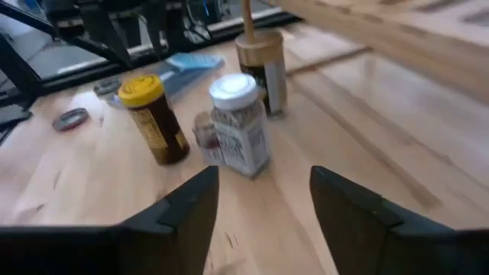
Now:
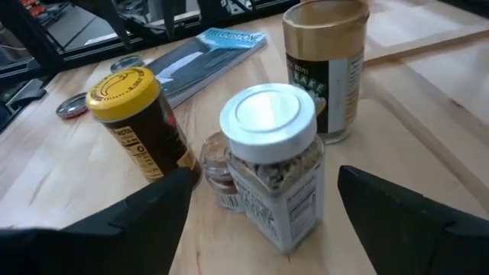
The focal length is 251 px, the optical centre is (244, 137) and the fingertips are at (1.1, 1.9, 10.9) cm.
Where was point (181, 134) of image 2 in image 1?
[177, 118]
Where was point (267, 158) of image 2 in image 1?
[237, 105]
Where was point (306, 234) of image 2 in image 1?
[262, 165]
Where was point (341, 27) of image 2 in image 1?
[269, 45]
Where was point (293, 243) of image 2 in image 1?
[255, 168]
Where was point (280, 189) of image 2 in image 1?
[243, 125]
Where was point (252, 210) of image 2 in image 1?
[229, 151]
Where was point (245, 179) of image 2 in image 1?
[225, 125]
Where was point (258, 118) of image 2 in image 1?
[231, 86]
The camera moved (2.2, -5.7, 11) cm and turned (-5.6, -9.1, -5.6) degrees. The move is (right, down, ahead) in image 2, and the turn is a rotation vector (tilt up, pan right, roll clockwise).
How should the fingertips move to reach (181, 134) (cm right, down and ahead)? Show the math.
In image 1: (177, 118)
Lens distortion: small
Corrected for the turn = (177, 118) rotated by (5.6, 9.1, 5.6) degrees = (221, 89)
Disparity in y = 89 - 134 = -45 px
Pixels from centre = 89 - 137 = -48 px
Depth = (focal length * move down - pixels from centre * move ahead) / disparity = (251 * (-5.7) - (-48) * 11) / (-45) = (-1430.7 - (-528)) / (-45) = -902.7 / (-45) = 20.1 cm
Right of the camera = (x - centre x) * depth / focal length = (181 - 244) * 20.1 / 251 = -5.0 cm
Down from the camera = (y - centre y) * depth / focal length = (134 - 137) * 20.1 / 251 = -0.2 cm
Offset = (right, down, depth) - fingertips = (-5.0, -0.2, 20.1) - (1.1, 1.9, 10.9) = (-6.1, -2.1, 9.2) cm
Between the fingers? no
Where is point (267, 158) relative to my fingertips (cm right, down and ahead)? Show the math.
In image 1: (237, 105)
Lens distortion: small
Corrected for the turn = (237, 105) rotated by (5.6, 9.1, 5.6) degrees = (282, 81)
Disparity in y = 81 - 158 = -77 px
Pixels from centre = 81 - 137 = -56 px
Depth = (focal length * move down - pixels from centre * move ahead) / disparity = (251 * (-5.7) - (-56) * 11) / (-77) = (-1430.7 - (-616)) / (-77) = -814.7 / (-77) = 10.6 cm
Right of the camera = (x - centre x) * depth / focal length = (267 - 244) * 10.6 / 251 = 1.0 cm
Down from the camera = (y - centre y) * depth / focal length = (158 - 137) * 10.6 / 251 = 0.9 cm
Offset = (right, down, depth) - fingertips = (1.0, 0.9, 10.6) - (1.1, 1.9, 10.9) = (-0.1, -1.0, -0.3) cm
Between the fingers? maybe
